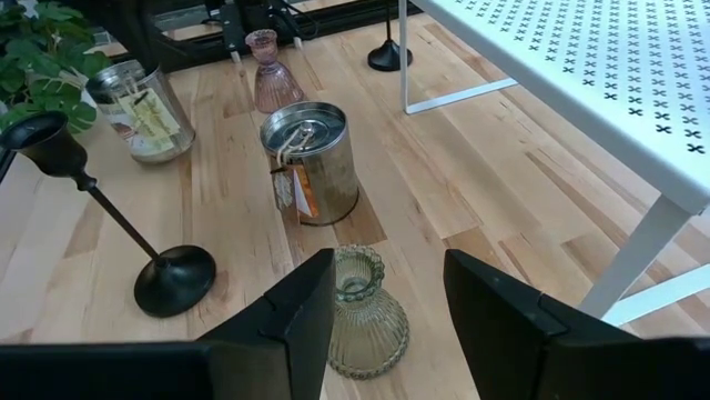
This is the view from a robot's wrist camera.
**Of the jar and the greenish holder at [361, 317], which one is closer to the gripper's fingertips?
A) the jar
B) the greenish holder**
B

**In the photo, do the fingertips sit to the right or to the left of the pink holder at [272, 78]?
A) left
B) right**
B

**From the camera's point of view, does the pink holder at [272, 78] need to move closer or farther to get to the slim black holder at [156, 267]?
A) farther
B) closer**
B

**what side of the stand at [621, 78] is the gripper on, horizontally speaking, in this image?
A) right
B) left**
B

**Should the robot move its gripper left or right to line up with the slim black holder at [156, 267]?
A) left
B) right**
A

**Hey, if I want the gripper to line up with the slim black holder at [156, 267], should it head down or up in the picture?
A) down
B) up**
A

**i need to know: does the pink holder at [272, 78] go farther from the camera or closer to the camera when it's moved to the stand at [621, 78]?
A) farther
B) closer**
B

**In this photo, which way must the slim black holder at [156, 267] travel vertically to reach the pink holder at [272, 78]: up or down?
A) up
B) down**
A

